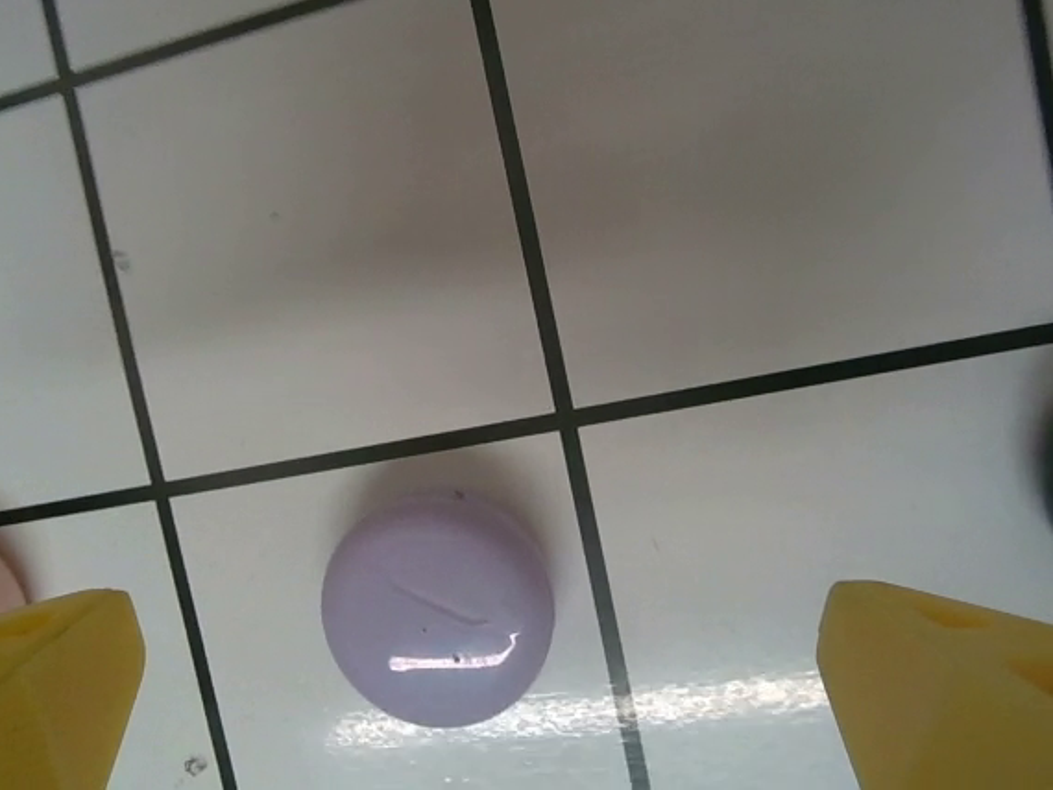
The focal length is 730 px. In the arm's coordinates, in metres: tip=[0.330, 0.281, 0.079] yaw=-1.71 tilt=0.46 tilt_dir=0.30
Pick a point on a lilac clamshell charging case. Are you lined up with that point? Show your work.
Lilac clamshell charging case: pixel (438, 613)
Spot straight below the gripper: (538, 497)
Offset right in the image ≈ -0.020 m
Offset up in the image ≈ -0.023 m
Image right, in the arm's axes = (cos(yaw), sin(yaw)) = (cos(-1.71), sin(-1.71)) = (-0.139, -0.990)
Image up, in the arm's axes = (-sin(yaw), cos(yaw)) = (0.990, -0.139)
Move = offset right * image right + offset up * image up = -0.020 * (-0.139, -0.990) + (-0.023) * (0.990, -0.139) = (-0.020, 0.023) m
Target = tip + move = (0.330, 0.281) + (-0.020, 0.023) = (0.310, 0.304) m
Distance to move = sqrt((-0.020)^2 + 0.023^2) = 0.030 m
Lined up (within 0.02 m)? 0.030 >= 0.02, so no
